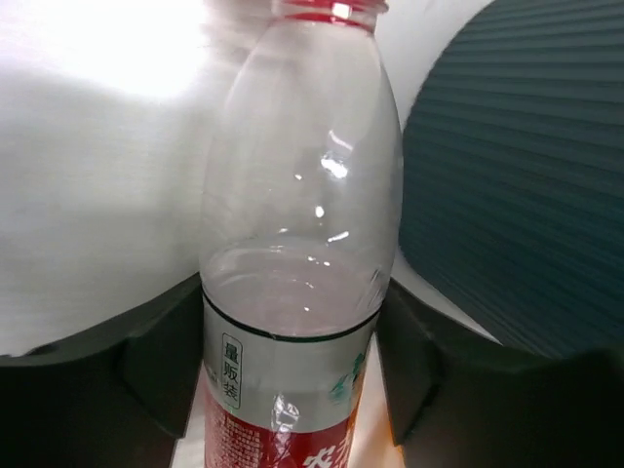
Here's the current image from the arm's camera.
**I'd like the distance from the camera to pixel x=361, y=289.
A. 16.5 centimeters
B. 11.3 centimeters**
B

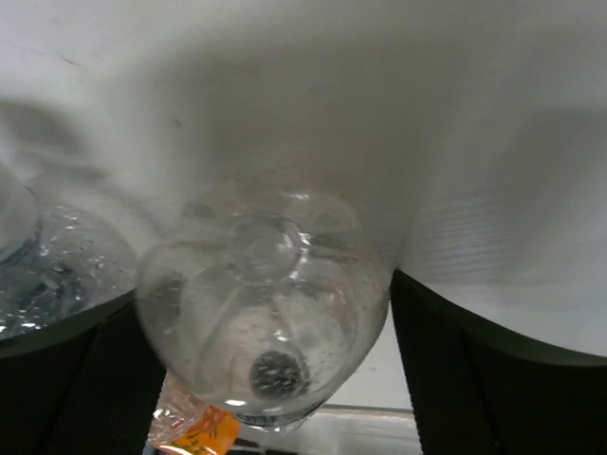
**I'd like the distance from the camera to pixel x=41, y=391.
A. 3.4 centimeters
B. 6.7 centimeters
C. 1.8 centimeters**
B

